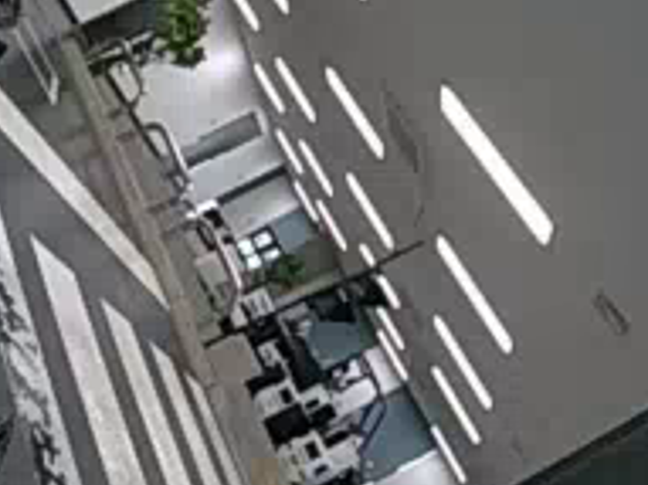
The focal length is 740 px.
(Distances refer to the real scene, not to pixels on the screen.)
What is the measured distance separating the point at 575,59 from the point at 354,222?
485.2 centimetres

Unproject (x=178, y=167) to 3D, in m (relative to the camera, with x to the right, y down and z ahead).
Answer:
(-1.634, -0.834, 8.084)

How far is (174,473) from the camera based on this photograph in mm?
4394

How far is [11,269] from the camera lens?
3.27 m

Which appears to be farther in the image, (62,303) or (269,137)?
(269,137)

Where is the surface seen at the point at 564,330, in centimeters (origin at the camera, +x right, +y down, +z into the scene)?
(165.2, 60.5, 524.3)

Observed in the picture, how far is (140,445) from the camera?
13.014 feet

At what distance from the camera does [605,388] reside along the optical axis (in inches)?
197.69

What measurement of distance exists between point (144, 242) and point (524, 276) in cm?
373.3

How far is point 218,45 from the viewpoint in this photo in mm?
7978

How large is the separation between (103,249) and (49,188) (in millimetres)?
938

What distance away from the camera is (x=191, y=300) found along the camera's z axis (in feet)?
24.46

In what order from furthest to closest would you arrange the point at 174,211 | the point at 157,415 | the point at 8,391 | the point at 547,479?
the point at 174,211
the point at 157,415
the point at 8,391
the point at 547,479

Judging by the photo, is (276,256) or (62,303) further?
(276,256)

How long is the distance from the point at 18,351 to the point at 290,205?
5.56m

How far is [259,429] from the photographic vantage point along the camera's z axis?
751.2 cm

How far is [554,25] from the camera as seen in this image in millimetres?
3415

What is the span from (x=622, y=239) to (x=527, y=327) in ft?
7.30

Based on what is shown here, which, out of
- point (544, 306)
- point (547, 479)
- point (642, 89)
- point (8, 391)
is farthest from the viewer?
point (544, 306)

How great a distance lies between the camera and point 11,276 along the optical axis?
127.01 inches

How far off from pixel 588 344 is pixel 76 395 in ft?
10.75

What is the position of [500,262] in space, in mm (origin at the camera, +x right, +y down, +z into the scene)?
(1358, 152, 5855)

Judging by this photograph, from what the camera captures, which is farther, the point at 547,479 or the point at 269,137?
the point at 269,137
